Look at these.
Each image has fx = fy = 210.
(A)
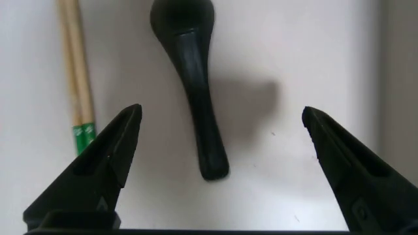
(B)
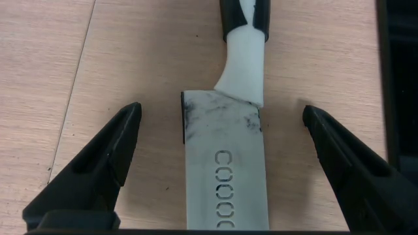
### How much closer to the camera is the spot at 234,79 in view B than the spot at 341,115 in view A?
41 mm

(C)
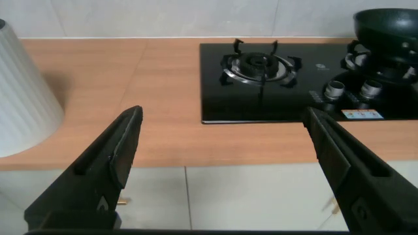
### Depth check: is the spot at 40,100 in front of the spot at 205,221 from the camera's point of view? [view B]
no

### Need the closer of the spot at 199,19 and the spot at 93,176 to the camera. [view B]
the spot at 93,176

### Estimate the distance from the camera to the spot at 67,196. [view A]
67 mm

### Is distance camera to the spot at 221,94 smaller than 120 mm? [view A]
no

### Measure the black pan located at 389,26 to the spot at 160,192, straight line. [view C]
872 mm

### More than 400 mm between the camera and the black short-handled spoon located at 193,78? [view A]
no

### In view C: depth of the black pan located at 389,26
707 mm

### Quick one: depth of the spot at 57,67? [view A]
159 mm

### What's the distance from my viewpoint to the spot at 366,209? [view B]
75 mm

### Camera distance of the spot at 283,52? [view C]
744 mm

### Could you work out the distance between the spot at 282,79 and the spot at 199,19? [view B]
74 mm

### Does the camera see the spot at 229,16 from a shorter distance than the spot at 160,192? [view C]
no

